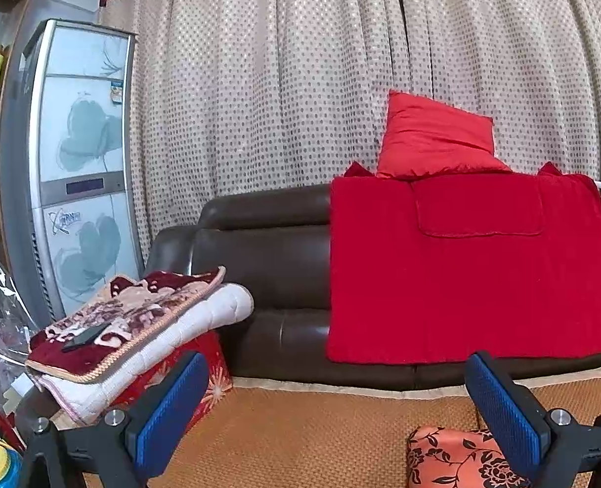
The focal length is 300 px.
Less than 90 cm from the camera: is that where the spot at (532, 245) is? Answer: yep
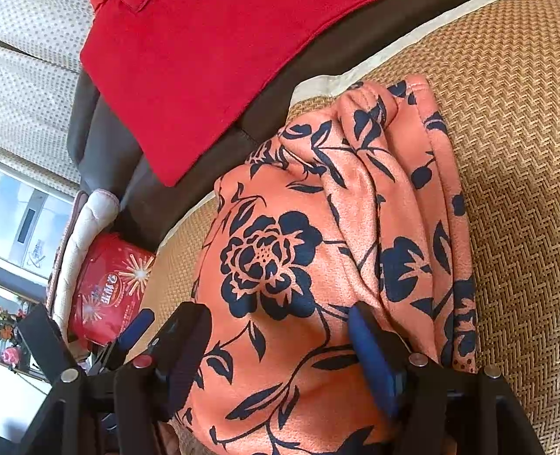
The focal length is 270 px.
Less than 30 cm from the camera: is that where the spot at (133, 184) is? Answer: nope
